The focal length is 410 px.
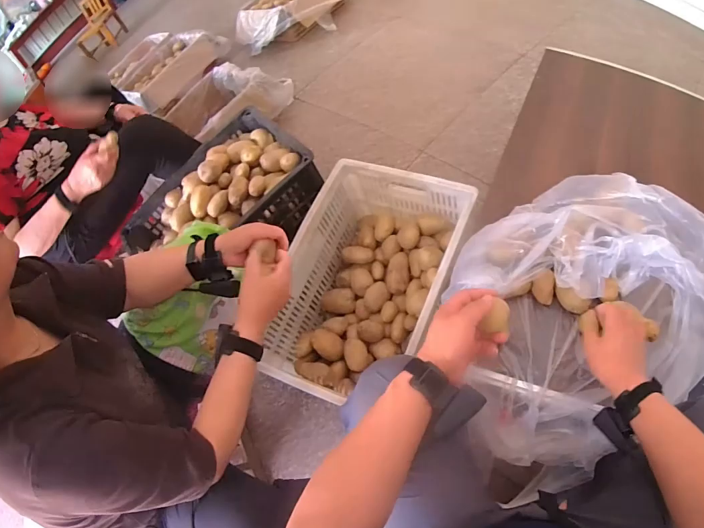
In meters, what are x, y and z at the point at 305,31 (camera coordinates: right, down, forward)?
(-0.272, -1.053, 1.665)

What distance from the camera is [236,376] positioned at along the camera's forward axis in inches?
21.27

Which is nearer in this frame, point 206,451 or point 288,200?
point 206,451

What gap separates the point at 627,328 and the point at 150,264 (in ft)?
2.429

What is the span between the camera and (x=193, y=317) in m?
0.729

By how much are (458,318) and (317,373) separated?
17.24 inches

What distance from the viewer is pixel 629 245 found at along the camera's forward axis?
0.527m

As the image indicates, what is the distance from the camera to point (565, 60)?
3.007 ft

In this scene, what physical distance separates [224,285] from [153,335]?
173mm

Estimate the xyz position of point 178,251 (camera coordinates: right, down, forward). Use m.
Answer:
(-0.295, -0.030, 0.655)

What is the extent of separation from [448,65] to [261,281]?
3.737 ft

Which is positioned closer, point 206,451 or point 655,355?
point 206,451

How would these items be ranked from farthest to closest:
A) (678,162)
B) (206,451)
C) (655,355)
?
(678,162), (655,355), (206,451)

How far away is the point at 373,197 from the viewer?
37.17 inches

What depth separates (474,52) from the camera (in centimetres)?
135.9

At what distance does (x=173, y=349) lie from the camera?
2.368ft

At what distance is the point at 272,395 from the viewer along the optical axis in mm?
994

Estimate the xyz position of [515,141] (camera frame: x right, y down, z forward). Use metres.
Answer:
(0.333, -0.274, 0.815)

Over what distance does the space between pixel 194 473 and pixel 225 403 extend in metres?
0.109

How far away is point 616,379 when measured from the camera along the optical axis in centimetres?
41.7

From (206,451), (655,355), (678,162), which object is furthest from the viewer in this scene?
(678,162)

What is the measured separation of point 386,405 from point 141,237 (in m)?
0.880
